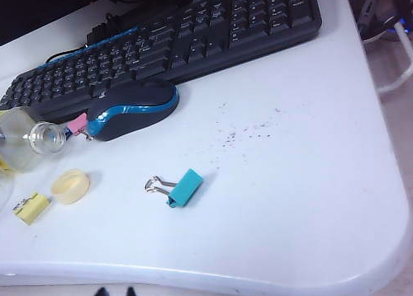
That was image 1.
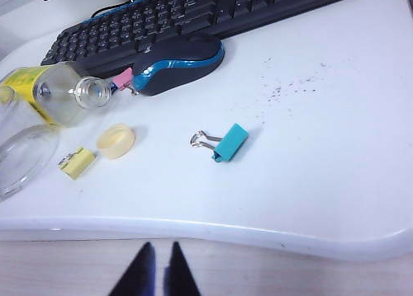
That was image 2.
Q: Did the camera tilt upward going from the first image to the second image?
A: no
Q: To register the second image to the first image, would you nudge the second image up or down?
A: down
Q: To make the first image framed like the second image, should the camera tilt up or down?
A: down
